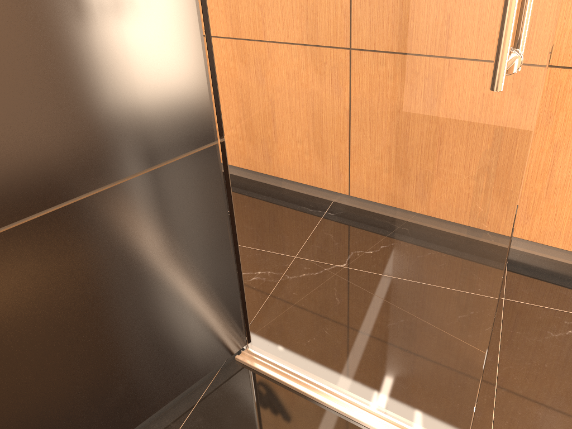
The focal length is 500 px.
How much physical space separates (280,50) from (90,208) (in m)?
0.64

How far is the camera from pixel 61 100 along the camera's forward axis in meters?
1.16

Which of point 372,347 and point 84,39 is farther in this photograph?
point 372,347

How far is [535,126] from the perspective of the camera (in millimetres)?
992

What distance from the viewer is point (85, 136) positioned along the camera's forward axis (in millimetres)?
1225

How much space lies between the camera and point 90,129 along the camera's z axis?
123 centimetres

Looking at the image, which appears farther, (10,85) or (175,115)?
(175,115)

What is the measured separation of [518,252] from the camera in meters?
2.49

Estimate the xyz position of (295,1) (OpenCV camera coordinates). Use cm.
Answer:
(2, -50, 116)

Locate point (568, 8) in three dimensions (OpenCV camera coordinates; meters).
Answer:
(1.07, -0.78, 1.88)

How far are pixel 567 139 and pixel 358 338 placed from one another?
1.30m

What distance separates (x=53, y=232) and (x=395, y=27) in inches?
37.4

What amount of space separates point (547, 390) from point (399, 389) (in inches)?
24.3

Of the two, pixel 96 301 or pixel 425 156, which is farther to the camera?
pixel 96 301

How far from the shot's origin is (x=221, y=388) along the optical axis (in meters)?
1.88

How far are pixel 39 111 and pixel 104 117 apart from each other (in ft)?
0.51

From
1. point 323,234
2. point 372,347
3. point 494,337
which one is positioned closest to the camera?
point 323,234

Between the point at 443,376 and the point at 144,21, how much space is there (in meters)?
1.27

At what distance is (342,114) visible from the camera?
1.23m

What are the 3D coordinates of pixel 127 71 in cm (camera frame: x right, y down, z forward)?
(-40, -36, 125)

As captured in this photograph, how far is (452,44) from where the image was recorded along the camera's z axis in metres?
1.00

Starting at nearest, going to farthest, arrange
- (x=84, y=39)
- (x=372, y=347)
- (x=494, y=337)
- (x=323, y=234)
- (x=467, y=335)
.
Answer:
(x=84, y=39) < (x=467, y=335) < (x=323, y=234) < (x=372, y=347) < (x=494, y=337)

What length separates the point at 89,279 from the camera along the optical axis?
1369 mm
